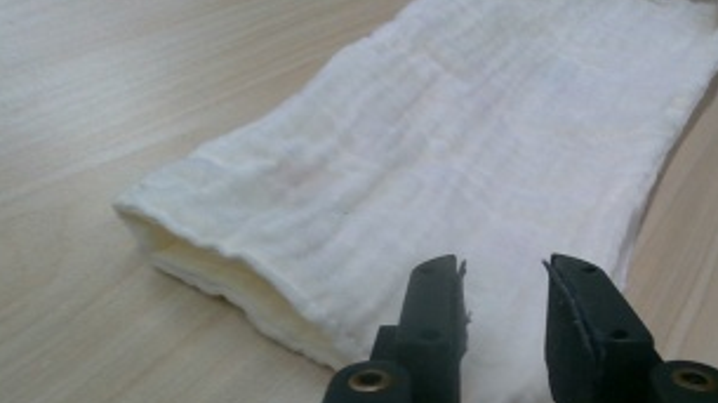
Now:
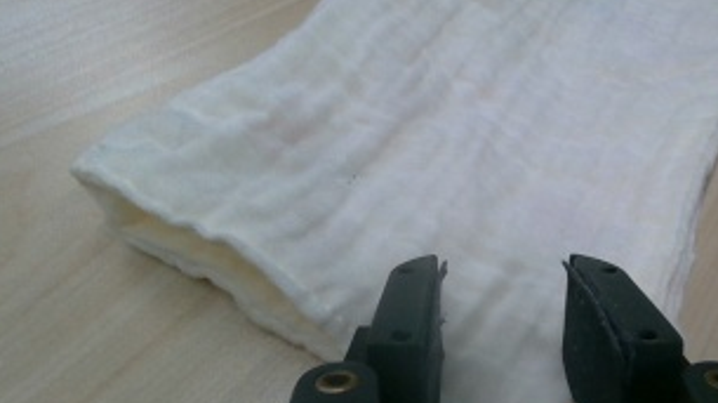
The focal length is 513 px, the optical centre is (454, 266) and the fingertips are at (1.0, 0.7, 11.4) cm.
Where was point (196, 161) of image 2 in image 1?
[218, 198]
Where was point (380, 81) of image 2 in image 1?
[368, 137]
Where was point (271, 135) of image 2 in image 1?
[279, 179]
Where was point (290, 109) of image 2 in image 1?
[295, 158]
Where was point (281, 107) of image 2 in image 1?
[287, 156]
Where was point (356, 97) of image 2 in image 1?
[349, 150]
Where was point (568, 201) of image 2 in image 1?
[522, 238]
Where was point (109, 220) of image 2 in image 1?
[139, 247]
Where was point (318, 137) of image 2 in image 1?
[317, 181]
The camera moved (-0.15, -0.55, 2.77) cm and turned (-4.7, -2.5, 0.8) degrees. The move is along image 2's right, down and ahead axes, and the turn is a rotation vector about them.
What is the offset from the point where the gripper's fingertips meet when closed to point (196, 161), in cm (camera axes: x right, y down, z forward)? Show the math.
Same point in image 1: (218, 198)
Lens distortion: small
With the camera's turn undone = (218, 198) rotated by (4.7, 2.5, -0.8) degrees = (240, 159)
Shift in x = 240 - 196 = 44 px
Pixels from centre = 240 - 454 = -214 px
Depth = (focal length * move right - pixels from centre * move ahead) / shift = (513 * (-0.15) - (-214) * 2.77) / 44 = (-76.95 - (-592.78)) / 44 = 515.83 / 44 = 11.7 cm
Right of the camera = (x - centre x) * depth / focal length = (196 - 454) * 11.7 / 513 = -5.9 cm
Down from the camera = (y - centre y) * depth / focal length = (161 - 266) * 11.7 / 513 = -2.4 cm
From the fingertips = (right, down, depth) - fingertips = (-5.9, -2.4, 11.7) - (1.0, 0.7, 11.4) = (-6.9, -3.1, 0.3) cm
If I closed now, would that point be between the fingertips? no
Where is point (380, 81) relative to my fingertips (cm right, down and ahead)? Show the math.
Same point in image 1: (368, 137)
Lens distortion: small, but there's too little parallax to triangulate reliably
Estimated depth: about 14.9 cm
Right of the camera = (x - centre x) * depth / focal length = (380 - 454) * 14.9 / 513 = -2.1 cm
Down from the camera = (y - centre y) * depth / focal length = (81 - 266) * 14.9 / 513 = -5.4 cm
From the fingertips = (right, down, depth) - fingertips = (-2.1, -5.4, 14.9) - (1.0, 0.7, 11.4) = (-3.1, -6.1, 3.5) cm
If I closed now, would that point be between the fingertips? no
